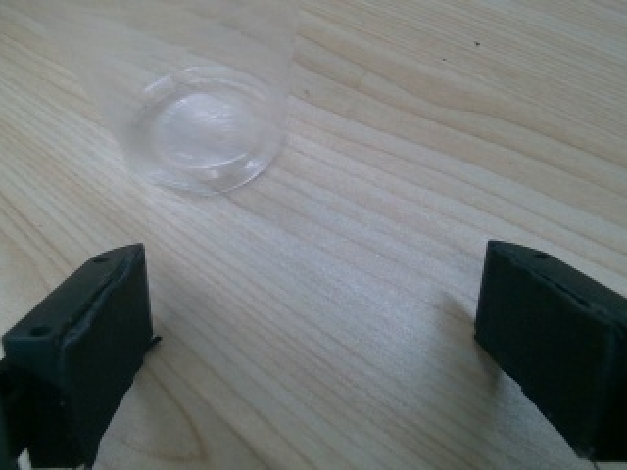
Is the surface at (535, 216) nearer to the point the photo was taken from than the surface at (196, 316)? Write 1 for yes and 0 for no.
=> 0
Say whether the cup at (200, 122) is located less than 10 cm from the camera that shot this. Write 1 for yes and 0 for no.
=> 0
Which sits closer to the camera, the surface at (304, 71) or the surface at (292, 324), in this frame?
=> the surface at (292, 324)
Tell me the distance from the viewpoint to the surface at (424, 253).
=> roughly 11.5 cm
